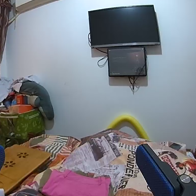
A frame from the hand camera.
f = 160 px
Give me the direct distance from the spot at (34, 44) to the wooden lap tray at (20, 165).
Approximately 160 cm.
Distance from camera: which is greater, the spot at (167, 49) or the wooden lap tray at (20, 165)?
It's the spot at (167, 49).
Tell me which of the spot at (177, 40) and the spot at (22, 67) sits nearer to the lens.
The spot at (177, 40), by the look of it.
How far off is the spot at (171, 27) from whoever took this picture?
Around 142 cm.
